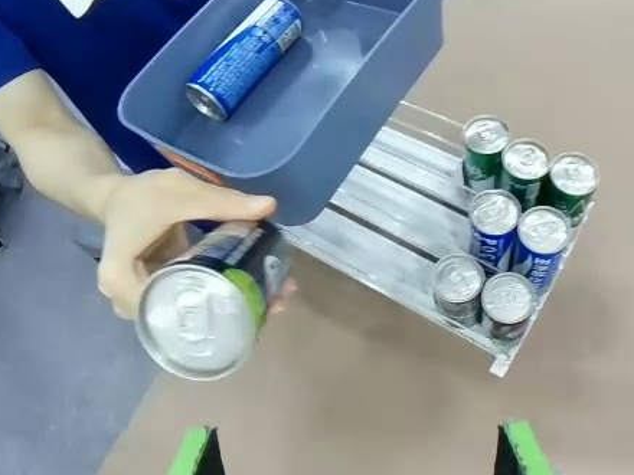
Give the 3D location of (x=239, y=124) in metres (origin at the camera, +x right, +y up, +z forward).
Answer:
(-0.077, 0.112, 0.504)

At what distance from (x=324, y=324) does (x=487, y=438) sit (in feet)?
0.803

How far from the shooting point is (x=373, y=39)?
50.9cm

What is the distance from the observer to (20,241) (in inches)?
82.95

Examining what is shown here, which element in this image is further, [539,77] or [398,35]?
[539,77]

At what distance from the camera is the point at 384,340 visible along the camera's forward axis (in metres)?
0.620

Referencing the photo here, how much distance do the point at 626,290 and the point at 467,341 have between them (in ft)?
0.694

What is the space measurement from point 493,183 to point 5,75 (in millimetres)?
567

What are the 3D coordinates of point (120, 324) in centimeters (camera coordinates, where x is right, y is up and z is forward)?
(-71.8, -30.6, 177.9)

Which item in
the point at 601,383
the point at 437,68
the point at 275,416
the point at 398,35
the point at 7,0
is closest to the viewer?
the point at 398,35

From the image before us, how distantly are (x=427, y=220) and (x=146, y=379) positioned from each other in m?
1.341

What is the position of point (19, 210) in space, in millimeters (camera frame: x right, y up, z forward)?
(-1414, 146, 2190)

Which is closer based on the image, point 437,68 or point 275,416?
point 275,416

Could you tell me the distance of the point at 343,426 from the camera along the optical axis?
0.591m

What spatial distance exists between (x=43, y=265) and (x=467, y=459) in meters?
1.988

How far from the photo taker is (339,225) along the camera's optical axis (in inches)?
27.27

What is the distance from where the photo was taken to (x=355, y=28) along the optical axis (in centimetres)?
52.3

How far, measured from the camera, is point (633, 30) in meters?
0.700

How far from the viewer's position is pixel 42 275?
1980mm

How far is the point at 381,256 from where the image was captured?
2.160 ft

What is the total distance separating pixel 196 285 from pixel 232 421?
0.476 meters

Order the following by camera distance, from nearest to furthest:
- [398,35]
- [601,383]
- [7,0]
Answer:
[398,35], [7,0], [601,383]

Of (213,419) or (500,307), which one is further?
(213,419)
